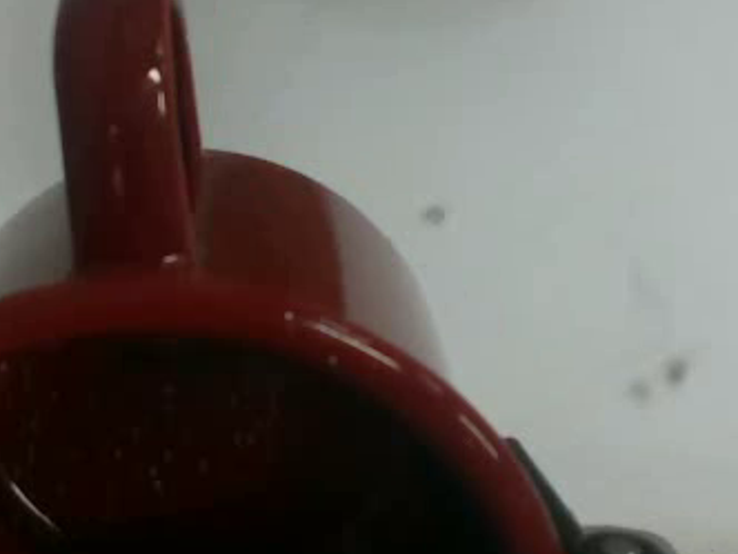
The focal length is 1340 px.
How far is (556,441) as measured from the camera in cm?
39.5

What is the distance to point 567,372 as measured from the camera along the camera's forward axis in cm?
39.8

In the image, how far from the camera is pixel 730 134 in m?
0.41

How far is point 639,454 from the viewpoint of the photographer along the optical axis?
396 millimetres

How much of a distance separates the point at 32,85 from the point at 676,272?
200 millimetres

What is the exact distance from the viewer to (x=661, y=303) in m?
0.40

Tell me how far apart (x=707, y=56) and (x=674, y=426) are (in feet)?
0.36

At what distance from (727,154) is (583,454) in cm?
9.9

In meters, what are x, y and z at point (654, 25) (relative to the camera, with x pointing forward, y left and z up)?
(0.415, -0.085, 0.076)

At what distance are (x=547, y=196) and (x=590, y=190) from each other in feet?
0.04

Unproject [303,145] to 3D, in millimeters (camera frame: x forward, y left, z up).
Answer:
(403, 20, 40)

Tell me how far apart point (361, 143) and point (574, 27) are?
0.241 ft

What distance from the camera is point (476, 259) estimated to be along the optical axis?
40.1 centimetres

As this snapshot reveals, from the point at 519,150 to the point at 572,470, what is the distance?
9.5cm

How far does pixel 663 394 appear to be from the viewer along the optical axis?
1.308 ft

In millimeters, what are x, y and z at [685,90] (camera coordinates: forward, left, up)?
(412, -94, 56)

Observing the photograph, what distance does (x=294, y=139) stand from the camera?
1.322 feet

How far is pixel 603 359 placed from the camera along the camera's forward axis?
39.9cm
